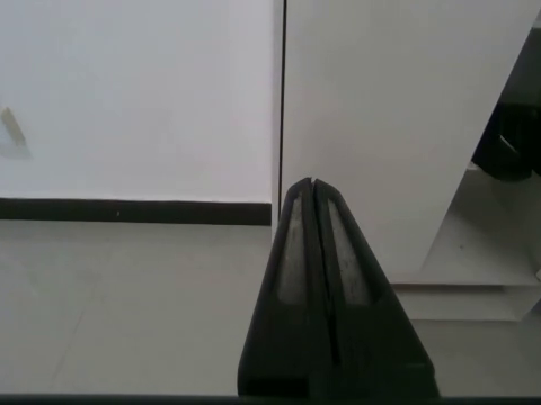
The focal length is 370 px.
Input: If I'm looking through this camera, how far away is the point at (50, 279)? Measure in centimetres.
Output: About 76.0 cm.
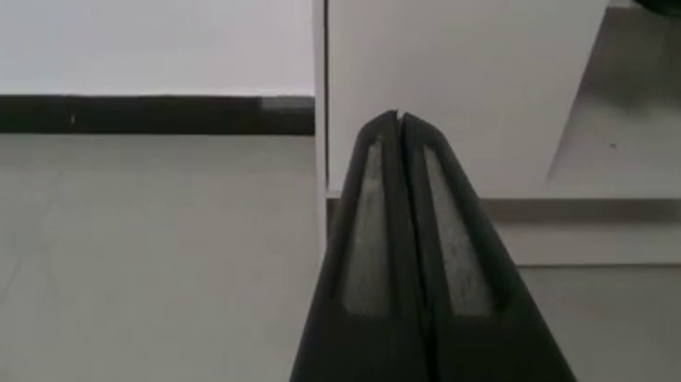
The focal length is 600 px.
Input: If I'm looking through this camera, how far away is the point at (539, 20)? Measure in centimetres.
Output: About 47.3 cm.
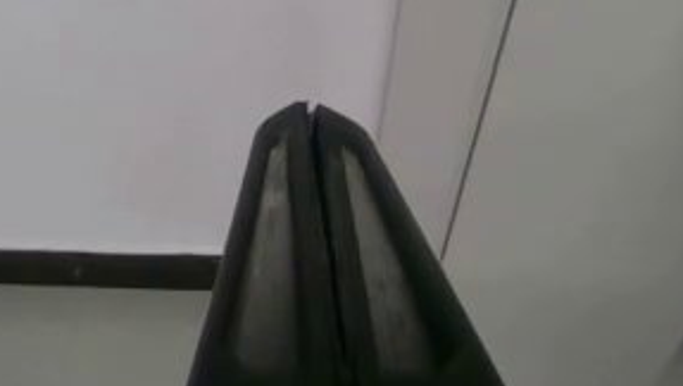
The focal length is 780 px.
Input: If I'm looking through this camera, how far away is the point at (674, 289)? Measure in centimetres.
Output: About 65.4 cm.
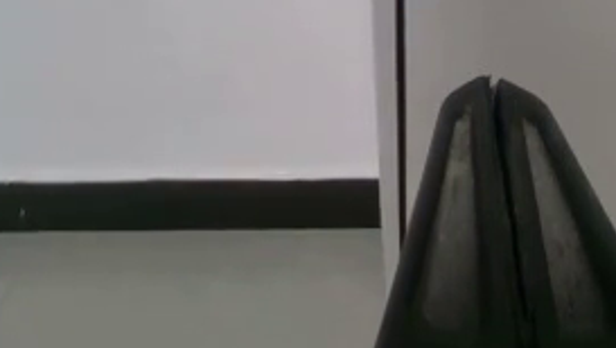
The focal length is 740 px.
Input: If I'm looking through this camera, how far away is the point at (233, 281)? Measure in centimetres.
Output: About 70.6 cm.
